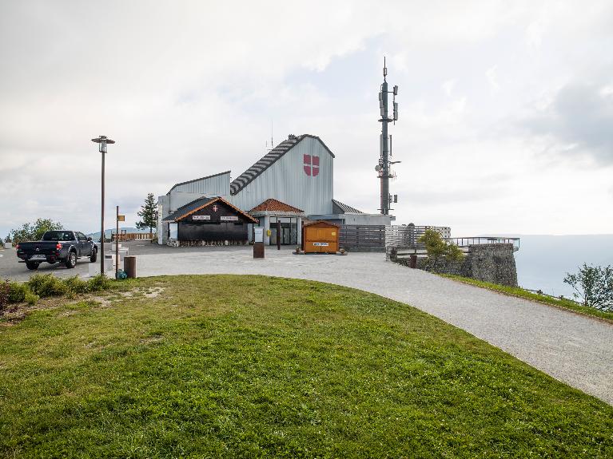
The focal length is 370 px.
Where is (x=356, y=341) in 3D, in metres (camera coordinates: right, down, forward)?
(1.07, 2.41, 7.91)

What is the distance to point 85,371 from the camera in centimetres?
610

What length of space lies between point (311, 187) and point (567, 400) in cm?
4114

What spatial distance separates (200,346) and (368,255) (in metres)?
23.5

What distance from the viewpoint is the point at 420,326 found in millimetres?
9285

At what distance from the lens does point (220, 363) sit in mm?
6428

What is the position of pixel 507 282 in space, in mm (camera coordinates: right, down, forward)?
(20122, 5270, 36773)

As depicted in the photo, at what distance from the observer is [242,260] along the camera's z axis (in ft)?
77.1

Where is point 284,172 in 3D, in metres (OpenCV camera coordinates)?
(-2.59, -6.89, 44.06)

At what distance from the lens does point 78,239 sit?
69.6ft

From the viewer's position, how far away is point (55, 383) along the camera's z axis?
5.66m

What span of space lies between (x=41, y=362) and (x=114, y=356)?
1186 millimetres

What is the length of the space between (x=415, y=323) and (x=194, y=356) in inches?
221

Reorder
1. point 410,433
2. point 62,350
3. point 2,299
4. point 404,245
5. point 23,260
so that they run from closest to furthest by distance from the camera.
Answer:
point 410,433 < point 62,350 < point 2,299 < point 23,260 < point 404,245

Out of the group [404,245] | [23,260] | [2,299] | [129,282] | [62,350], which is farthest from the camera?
[404,245]

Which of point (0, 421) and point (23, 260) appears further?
point (23, 260)

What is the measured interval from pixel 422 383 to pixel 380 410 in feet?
4.14

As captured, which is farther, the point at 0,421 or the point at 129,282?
the point at 129,282

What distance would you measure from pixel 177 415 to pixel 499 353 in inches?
247

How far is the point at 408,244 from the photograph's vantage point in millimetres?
33854

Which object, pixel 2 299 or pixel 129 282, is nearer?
pixel 2 299

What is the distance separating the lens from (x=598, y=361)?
744 cm

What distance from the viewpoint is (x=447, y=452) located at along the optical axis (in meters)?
4.39
